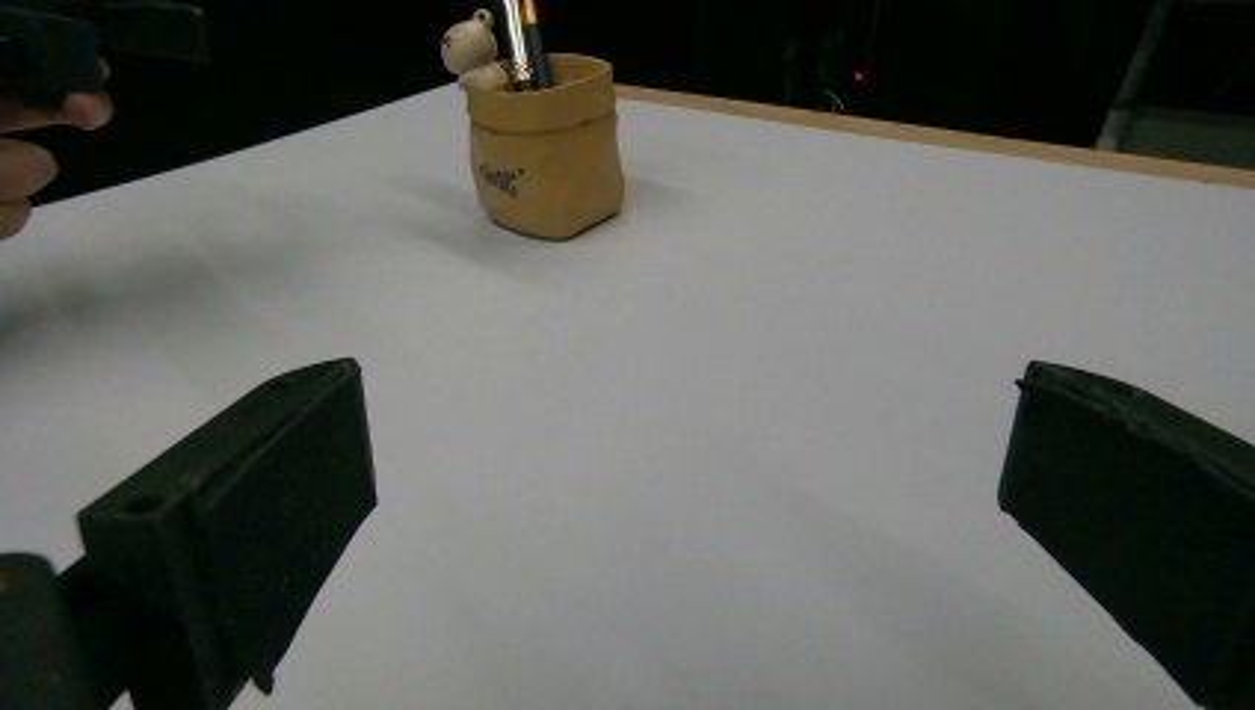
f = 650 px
| gripper opening for the tan cup (cm) | 7.6 |
